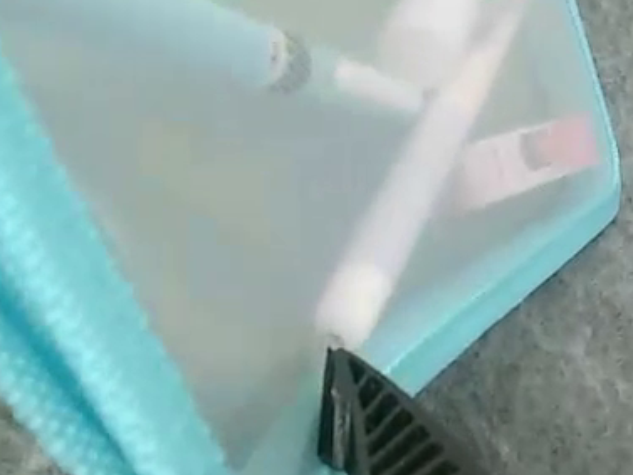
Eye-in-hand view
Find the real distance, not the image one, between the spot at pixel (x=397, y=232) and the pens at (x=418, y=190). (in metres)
roughly 0.013 m
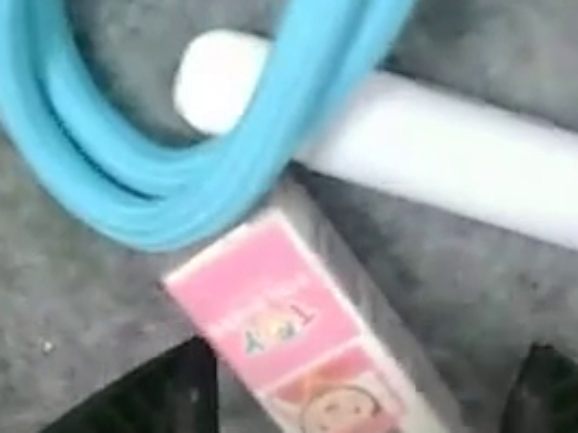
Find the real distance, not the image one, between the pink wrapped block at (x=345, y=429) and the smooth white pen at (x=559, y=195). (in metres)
roughly 0.036 m
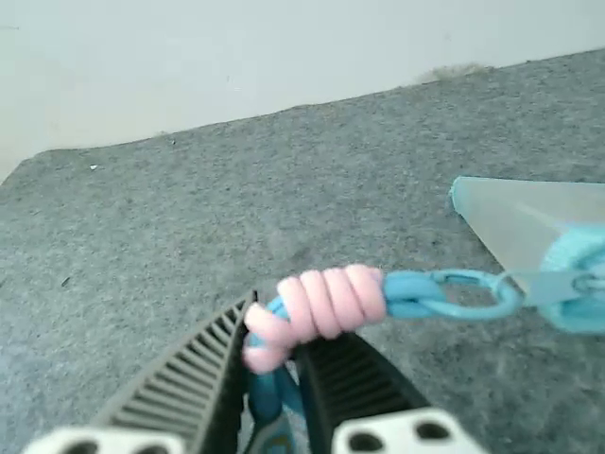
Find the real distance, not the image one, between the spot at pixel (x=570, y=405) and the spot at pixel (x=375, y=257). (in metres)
roughly 0.131 m
